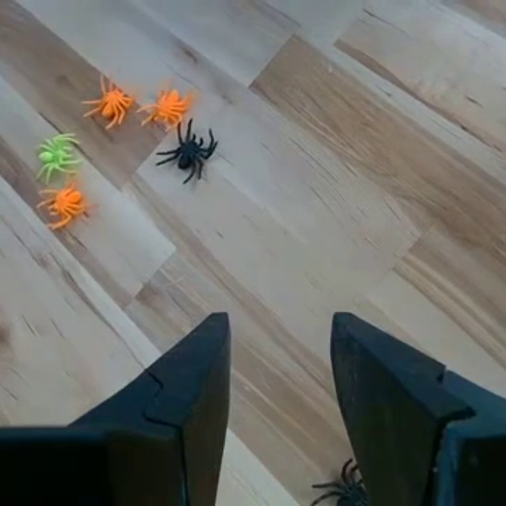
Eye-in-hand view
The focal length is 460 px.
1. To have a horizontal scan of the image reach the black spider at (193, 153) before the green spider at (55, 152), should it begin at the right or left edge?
Right.
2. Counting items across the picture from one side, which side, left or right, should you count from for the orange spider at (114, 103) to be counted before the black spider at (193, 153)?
Left.
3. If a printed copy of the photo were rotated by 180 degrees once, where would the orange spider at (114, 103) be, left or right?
Right.
